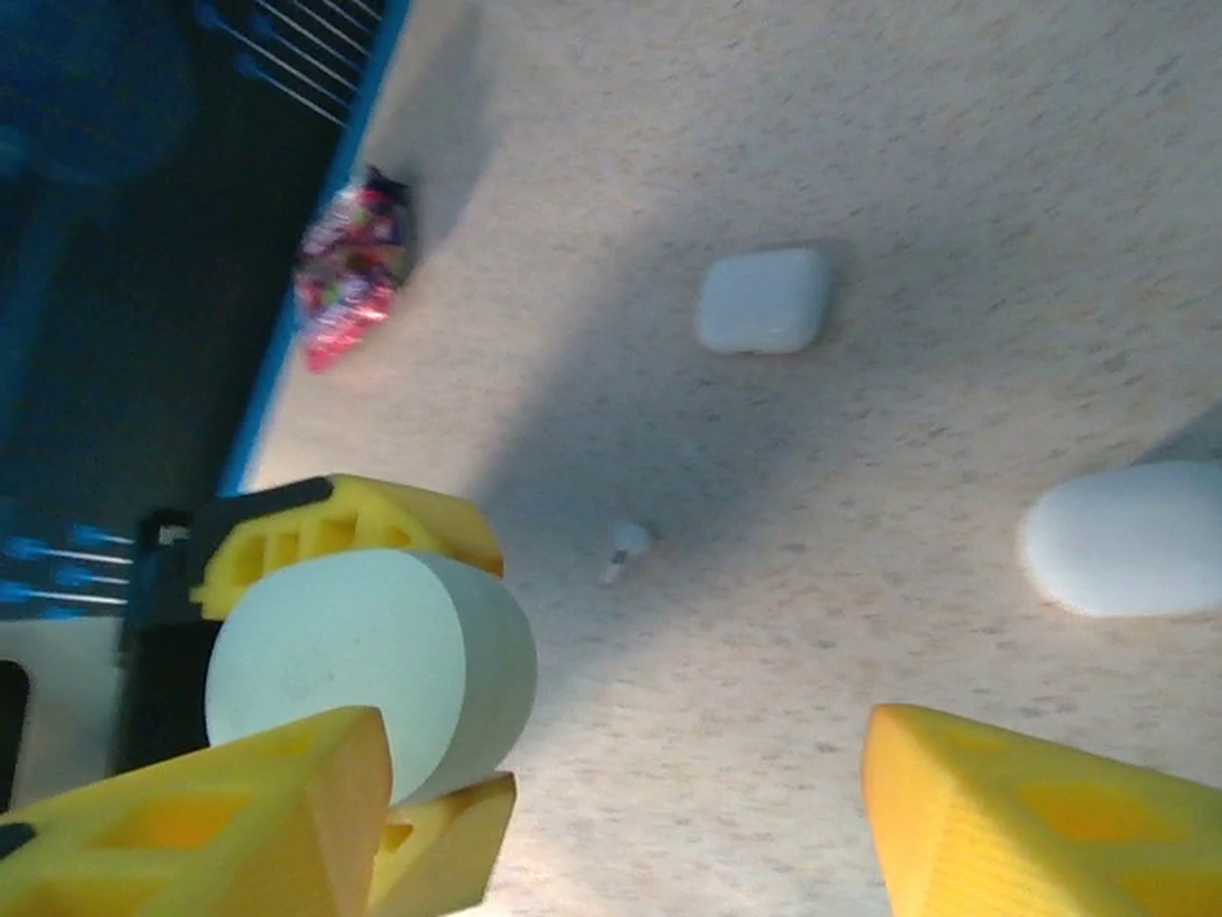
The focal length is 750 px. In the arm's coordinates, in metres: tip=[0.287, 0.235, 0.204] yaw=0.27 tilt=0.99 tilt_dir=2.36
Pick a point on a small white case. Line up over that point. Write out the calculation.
Small white case: at (764, 302)
Spot straight below the gripper: (989, 741)
Offset right in the image ~ -0.054 m
Offset up in the image ~ 0.173 m
Image right, in the arm's axes = (cos(yaw), sin(yaw)) = (cos(0.27), sin(0.27)) = (0.964, 0.267)
Image up, in the arm's axes = (-sin(yaw), cos(yaw)) = (-0.267, 0.964)
Move = offset right * image right + offset up * image up = -0.054 * (0.964, 0.267) + 0.173 * (-0.267, 0.964) = (-0.098, 0.152) m
New position = tip + move = (0.287, 0.235) + (-0.098, 0.152) = (0.189, 0.387) m
Distance to move = sqrt((-0.098)**2 + 0.152**2) = 0.181 m
Lined up before moving (within 0.02 m)? 0.181 >= 0.02, so no
